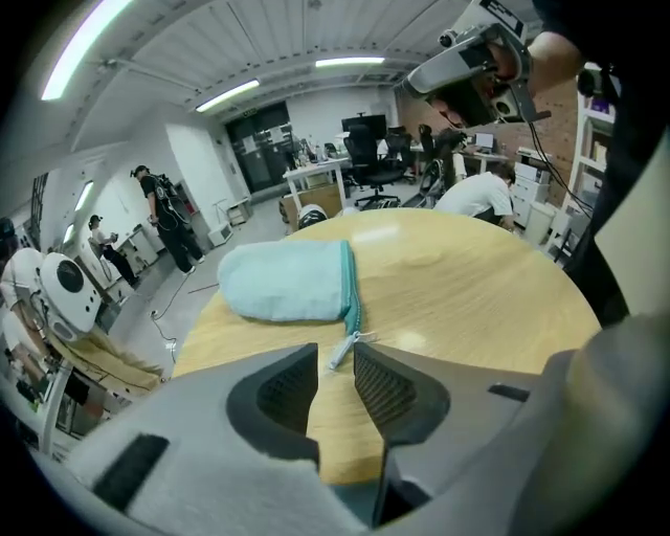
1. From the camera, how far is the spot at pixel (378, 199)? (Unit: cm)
226.8 centimeters.
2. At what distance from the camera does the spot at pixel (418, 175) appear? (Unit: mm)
3438 millimeters.
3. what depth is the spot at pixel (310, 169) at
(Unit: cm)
147.9 centimeters.
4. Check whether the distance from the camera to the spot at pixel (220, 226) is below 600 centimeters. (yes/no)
Yes.
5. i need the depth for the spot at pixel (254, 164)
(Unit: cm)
405.1 centimeters.
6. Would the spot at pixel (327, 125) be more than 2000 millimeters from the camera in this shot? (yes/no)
Yes.
